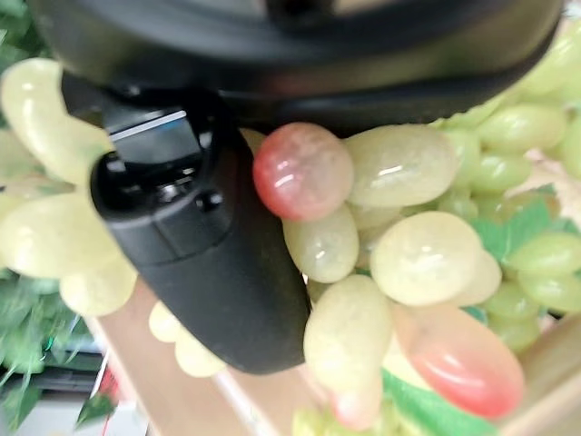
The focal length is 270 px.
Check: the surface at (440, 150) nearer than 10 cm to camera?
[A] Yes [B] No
A
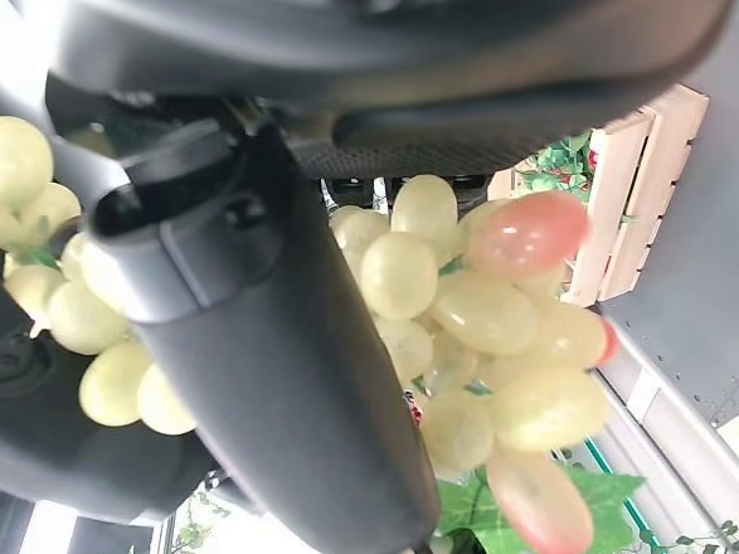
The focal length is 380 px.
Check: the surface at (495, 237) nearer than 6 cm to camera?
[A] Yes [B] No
B
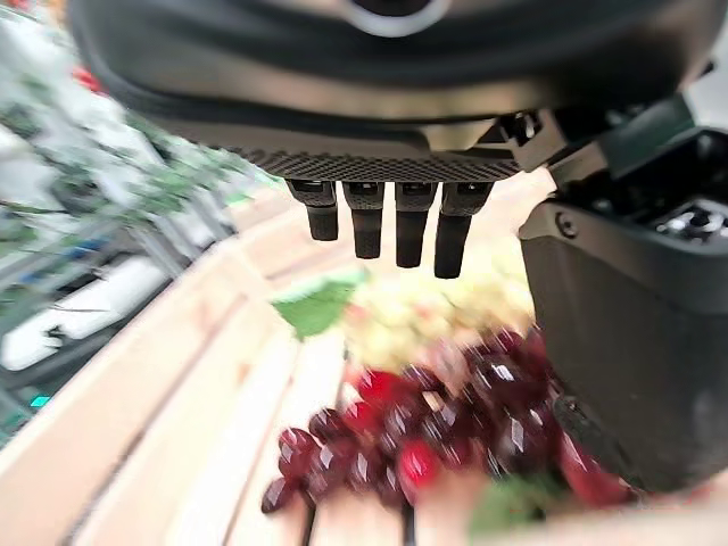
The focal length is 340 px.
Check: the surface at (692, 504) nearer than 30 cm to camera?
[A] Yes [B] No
A
